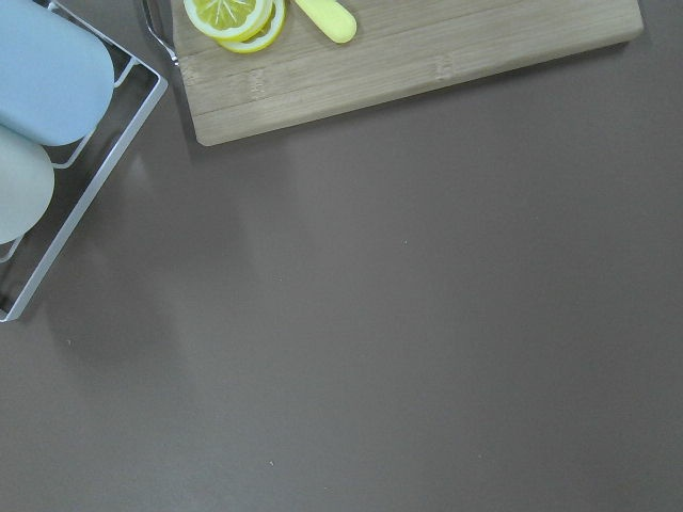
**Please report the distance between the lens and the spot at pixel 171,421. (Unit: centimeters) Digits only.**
39.4

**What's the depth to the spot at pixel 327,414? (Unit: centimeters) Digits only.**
38.6

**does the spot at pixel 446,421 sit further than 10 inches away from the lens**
yes

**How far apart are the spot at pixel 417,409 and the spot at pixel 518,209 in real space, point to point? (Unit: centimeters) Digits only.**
17.0

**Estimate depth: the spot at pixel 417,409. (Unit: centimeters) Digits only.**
38.2

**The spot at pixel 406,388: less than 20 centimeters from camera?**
no

